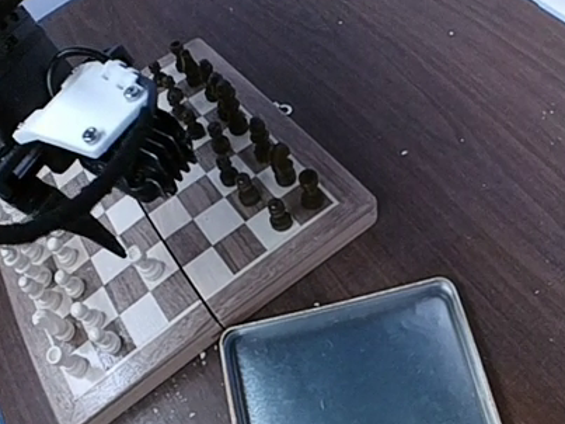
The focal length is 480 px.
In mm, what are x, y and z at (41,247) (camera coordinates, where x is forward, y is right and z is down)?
(379, -210, 28)

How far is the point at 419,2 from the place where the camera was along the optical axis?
0.506 metres

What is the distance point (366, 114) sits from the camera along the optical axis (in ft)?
1.389

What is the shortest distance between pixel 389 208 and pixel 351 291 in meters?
0.075

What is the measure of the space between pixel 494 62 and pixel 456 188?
16.9cm

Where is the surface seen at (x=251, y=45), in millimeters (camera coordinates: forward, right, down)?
(506, -37, -183)

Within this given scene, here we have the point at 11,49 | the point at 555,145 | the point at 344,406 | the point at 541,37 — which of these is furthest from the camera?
the point at 541,37

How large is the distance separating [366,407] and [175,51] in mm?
365

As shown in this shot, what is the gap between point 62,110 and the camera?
19.8 centimetres

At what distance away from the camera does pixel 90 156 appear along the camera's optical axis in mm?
184

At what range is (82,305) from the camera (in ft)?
1.048

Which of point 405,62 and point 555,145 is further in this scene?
point 405,62

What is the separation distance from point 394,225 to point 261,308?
11.9 centimetres

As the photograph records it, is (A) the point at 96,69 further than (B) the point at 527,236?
No

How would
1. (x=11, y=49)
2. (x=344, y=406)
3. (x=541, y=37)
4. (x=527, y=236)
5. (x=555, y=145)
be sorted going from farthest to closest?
(x=541, y=37) → (x=555, y=145) → (x=527, y=236) → (x=344, y=406) → (x=11, y=49)

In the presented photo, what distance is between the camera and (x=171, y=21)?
1.854ft

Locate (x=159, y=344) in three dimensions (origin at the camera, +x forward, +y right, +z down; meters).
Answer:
(0.314, -0.087, 0.090)

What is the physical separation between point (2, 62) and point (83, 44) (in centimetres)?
43.6

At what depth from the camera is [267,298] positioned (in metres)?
0.334

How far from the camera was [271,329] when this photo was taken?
0.329 m

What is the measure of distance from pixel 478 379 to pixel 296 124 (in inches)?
9.72

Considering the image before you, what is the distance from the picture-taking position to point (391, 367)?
301 mm

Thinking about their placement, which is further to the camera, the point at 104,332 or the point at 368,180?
the point at 368,180
